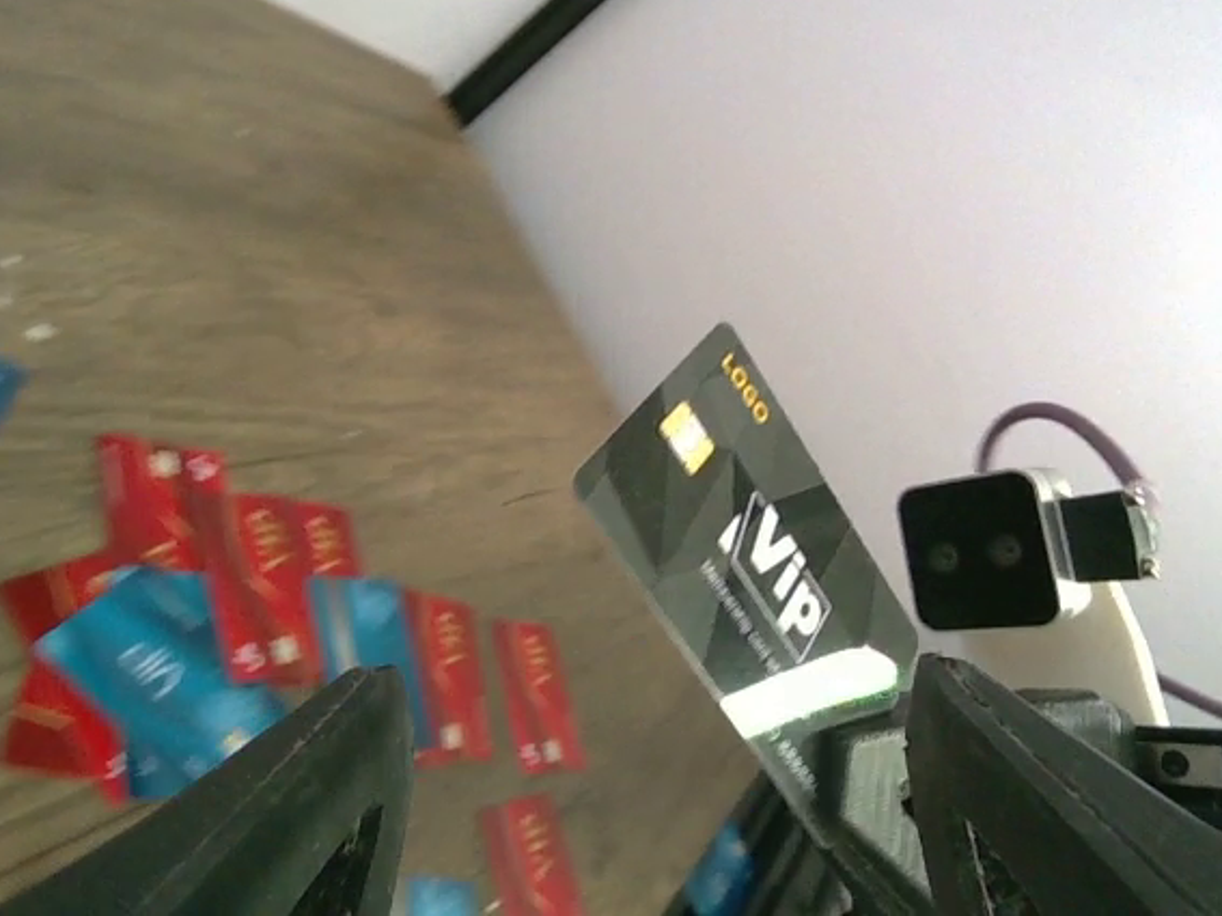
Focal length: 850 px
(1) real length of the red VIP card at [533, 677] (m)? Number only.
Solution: 0.084
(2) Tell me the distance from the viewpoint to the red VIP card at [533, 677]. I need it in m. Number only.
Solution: 0.479
